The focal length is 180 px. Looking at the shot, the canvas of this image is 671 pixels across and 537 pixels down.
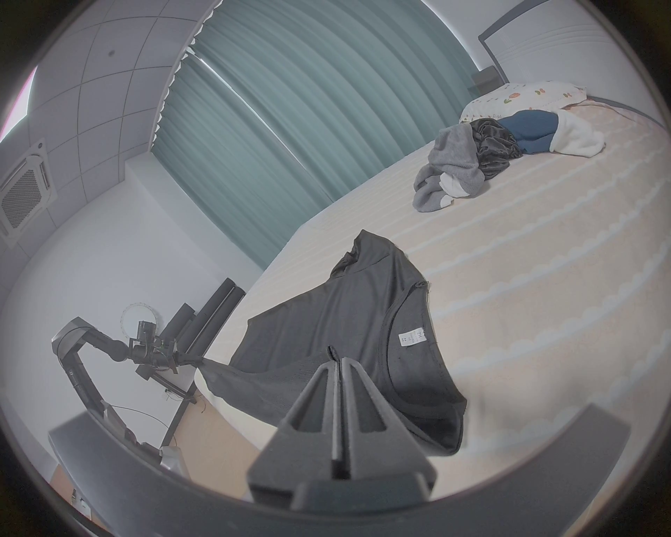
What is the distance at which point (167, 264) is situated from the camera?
5.804 ft

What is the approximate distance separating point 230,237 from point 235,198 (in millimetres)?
717

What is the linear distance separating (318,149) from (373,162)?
0.51m

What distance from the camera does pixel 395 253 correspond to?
337mm

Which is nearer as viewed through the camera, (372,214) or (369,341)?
(369,341)

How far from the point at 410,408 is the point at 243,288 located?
8.969 feet

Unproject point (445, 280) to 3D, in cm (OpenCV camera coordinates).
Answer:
(16.1, 1.8, 23.8)

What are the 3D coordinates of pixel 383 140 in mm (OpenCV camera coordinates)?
(397, -1040, 1260)

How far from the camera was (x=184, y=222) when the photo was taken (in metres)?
2.04

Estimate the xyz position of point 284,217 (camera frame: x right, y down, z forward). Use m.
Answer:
(-0.595, -0.608, 2.060)

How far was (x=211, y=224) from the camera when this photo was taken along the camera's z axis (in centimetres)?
235.1

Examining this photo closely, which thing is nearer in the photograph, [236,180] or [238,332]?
[238,332]

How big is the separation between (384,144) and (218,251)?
8.121ft

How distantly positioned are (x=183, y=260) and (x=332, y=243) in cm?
233.2

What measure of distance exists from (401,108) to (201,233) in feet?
9.10

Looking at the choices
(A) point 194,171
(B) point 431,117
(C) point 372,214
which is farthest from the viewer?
(A) point 194,171

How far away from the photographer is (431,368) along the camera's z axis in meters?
0.16

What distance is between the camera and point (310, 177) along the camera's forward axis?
1.65m

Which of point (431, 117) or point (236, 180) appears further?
point (236, 180)

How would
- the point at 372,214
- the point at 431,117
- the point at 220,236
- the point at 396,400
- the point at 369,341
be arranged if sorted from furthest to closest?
1. the point at 220,236
2. the point at 431,117
3. the point at 372,214
4. the point at 369,341
5. the point at 396,400

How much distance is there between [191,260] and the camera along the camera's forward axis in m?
2.02

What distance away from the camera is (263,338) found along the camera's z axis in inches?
18.75

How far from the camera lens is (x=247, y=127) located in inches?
54.66
